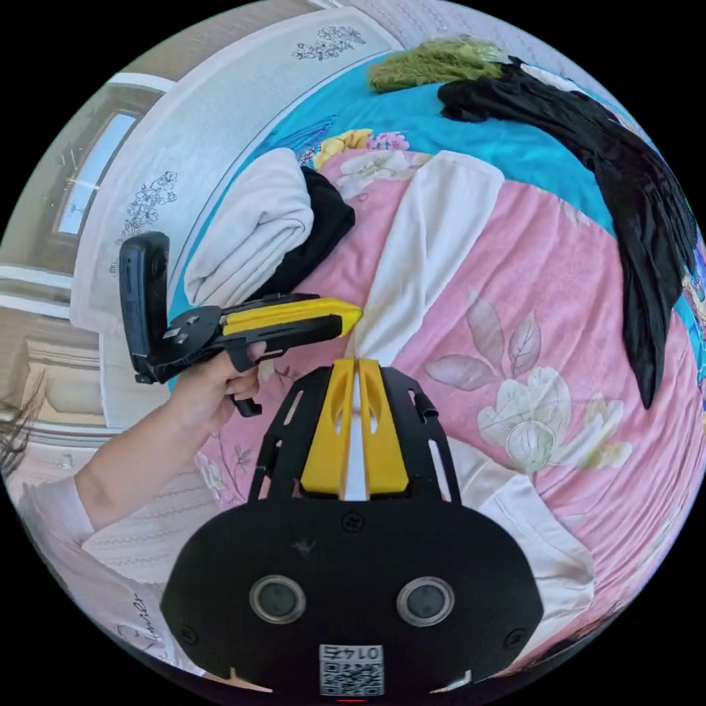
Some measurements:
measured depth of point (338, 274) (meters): 0.21
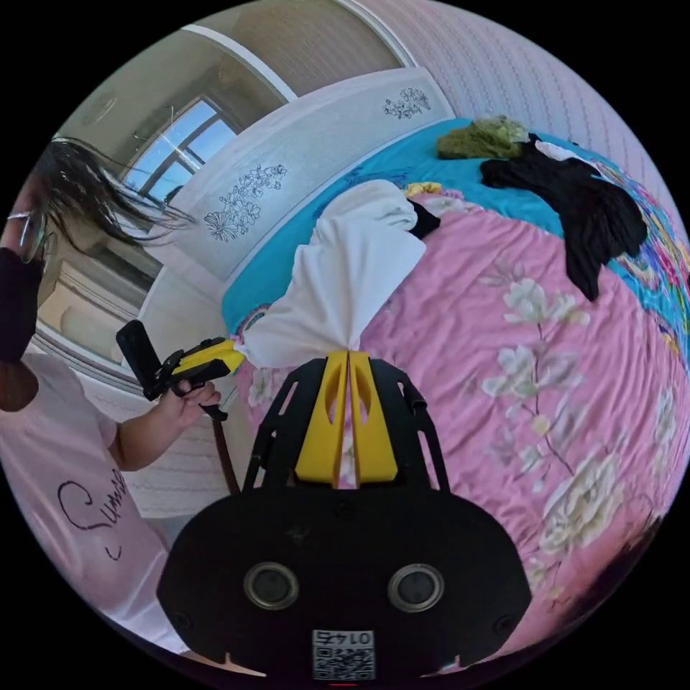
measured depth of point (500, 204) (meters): 0.30
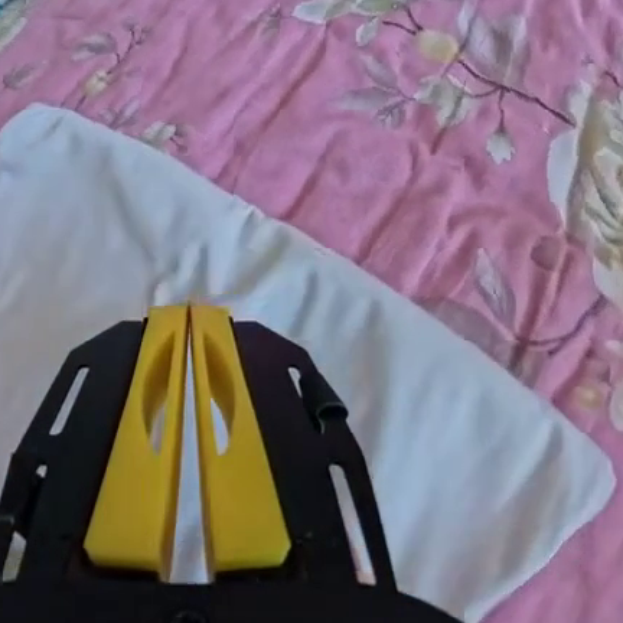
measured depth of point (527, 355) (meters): 0.19
